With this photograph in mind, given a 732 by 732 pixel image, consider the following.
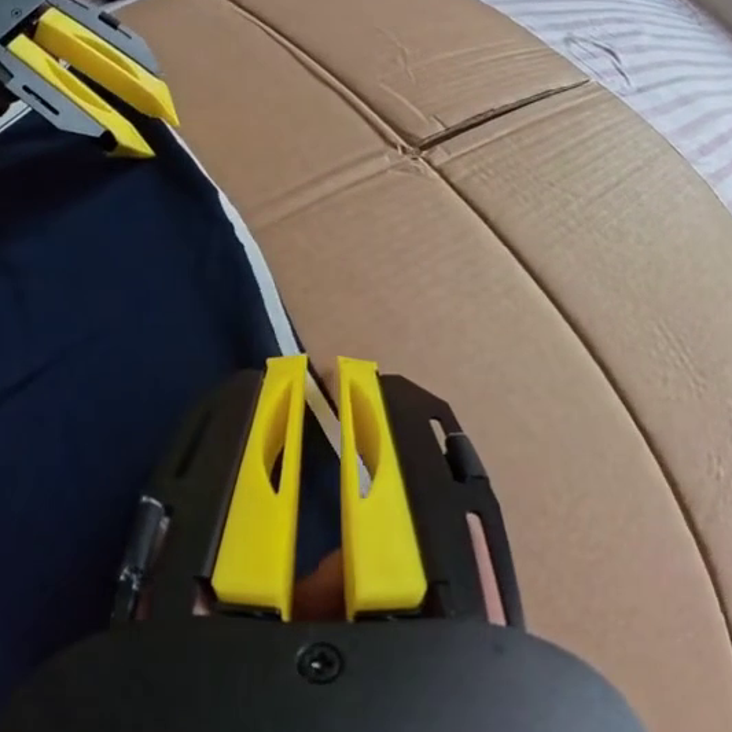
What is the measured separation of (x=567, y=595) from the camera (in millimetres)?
231

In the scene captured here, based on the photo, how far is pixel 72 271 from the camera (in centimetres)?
25.8

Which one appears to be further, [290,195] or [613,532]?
[290,195]

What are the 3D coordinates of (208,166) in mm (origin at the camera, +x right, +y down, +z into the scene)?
(-143, -188, 311)

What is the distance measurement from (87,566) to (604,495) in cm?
38.2

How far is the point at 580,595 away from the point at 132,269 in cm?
42.1

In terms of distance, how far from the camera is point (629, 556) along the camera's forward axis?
23.9cm

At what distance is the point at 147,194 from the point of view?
27.9 cm

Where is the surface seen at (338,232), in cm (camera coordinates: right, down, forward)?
(-2.1, -10.8, 29.9)

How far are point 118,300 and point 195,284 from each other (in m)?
0.066

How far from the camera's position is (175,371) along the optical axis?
24.2cm

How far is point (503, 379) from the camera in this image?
0.275 metres

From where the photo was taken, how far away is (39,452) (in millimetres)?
218

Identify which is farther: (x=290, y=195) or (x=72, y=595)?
(x=290, y=195)

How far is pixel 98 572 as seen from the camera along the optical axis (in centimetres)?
20.1

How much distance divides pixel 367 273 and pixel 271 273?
0.074 metres

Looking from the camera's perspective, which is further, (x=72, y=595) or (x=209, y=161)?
(x=209, y=161)

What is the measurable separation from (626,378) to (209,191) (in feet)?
1.224

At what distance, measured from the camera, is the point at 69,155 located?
28.8 cm

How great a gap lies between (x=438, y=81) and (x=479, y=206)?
0.180m

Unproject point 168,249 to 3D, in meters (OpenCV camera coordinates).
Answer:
(-0.152, -0.092, 0.266)
